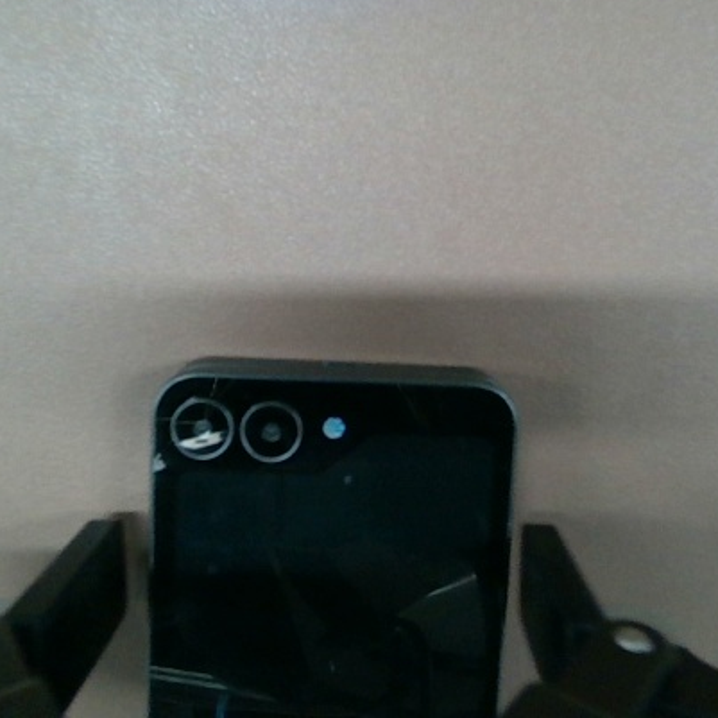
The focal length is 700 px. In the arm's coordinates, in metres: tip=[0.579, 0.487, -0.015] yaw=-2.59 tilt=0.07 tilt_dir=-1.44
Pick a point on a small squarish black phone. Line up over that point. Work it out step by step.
Small squarish black phone: at (335, 487)
Where the gripper would land: (329, 543)
Gap right in the image ≈ 0.003 m
Gap up in the image ≈ 0.022 m
Image right, in the arm's axes = (cos(yaw), sin(yaw)) = (cos(-2.59), sin(-2.59)) = (-0.852, -0.524)
Image up, in the arm's axes = (-sin(yaw), cos(yaw)) = (0.524, -0.852)
Move = gap right × image right + gap up × image up = 0.003 × (-0.852, -0.524) + 0.022 × (0.524, -0.852) = (0.009, -0.020) m
New position = tip + move = (0.579, 0.487) + (0.009, -0.020) = (0.588, 0.467) m
Length of the move = √(0.009² + (-0.020)²) = 0.022 m
Lined up before moving (within 0.02 m)? 0.022 ≥ 0.02, so no
